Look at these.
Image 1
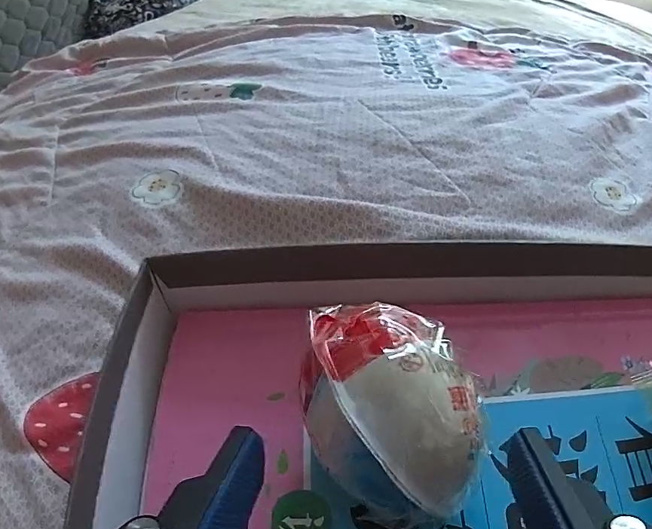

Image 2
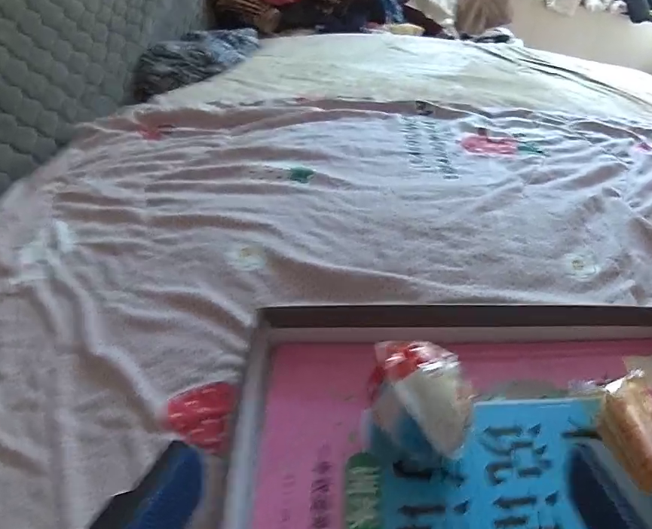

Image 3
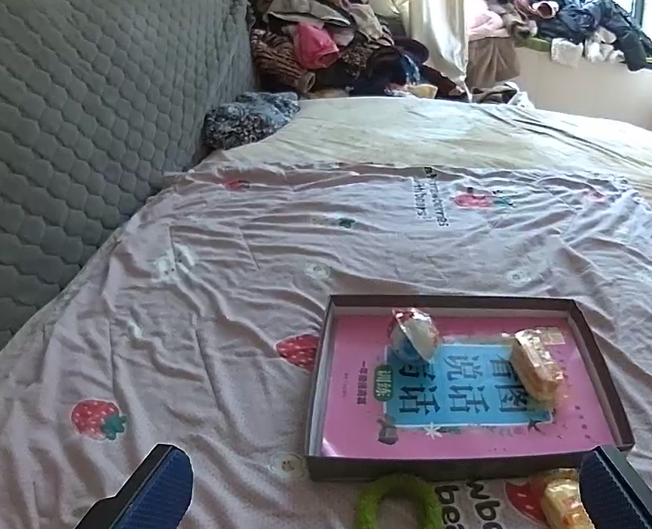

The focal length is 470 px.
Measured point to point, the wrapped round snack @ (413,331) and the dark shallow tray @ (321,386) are 111 millimetres apart.
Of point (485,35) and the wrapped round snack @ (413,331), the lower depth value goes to the wrapped round snack @ (413,331).
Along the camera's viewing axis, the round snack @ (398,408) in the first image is 113 millimetres out.
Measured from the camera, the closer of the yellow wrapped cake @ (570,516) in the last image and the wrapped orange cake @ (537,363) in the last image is the yellow wrapped cake.
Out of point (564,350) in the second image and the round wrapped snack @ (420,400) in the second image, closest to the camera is the round wrapped snack @ (420,400) in the second image.
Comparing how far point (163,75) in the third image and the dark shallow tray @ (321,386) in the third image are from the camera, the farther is point (163,75) in the third image.
